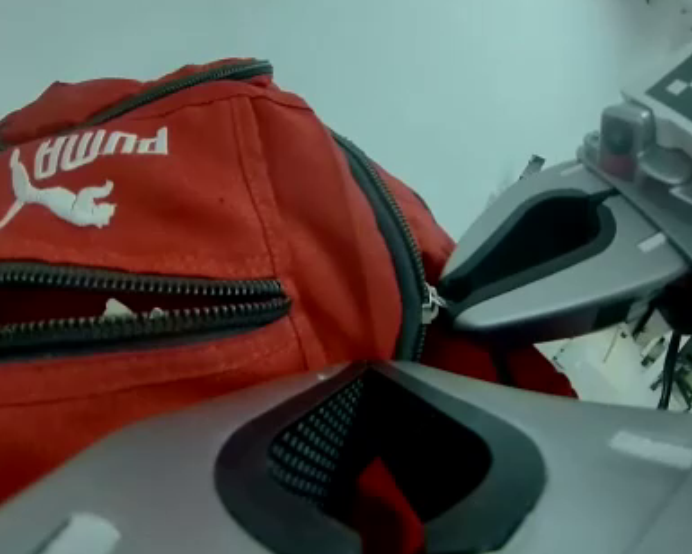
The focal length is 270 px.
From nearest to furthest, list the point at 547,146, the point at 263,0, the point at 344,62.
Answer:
1. the point at 263,0
2. the point at 344,62
3. the point at 547,146

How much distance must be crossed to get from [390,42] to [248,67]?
0.829m

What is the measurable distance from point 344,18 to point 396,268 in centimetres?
88.6

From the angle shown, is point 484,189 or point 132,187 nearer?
point 132,187

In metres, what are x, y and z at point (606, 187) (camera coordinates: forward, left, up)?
(0.097, -0.130, 0.039)

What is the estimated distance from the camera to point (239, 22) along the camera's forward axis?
51.9cm

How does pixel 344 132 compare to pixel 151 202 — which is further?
pixel 344 132

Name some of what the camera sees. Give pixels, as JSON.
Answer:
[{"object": "red fabric", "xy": [396, 535]}]

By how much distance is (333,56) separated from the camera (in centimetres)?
65.3

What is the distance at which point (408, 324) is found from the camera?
0.116 m

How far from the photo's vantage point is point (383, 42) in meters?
0.658

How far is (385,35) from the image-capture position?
644 millimetres

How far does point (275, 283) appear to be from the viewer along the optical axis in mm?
96

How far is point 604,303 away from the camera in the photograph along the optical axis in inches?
2.88

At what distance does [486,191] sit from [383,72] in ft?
2.588

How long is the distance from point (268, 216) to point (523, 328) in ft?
0.350

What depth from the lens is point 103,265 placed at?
0.216 feet

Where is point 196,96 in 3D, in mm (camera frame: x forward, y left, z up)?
(111, 79, 90)
